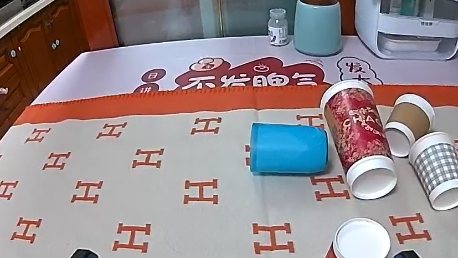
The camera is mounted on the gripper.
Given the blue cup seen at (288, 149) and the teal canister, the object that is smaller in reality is the blue cup.
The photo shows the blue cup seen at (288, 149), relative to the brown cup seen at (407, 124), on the left.
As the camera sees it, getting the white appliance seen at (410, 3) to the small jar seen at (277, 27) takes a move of 11.9 inches to the left, 1.5 inches down and 5.1 inches forward.
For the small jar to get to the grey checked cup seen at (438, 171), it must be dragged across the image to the right.
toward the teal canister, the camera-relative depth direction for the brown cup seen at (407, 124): farther
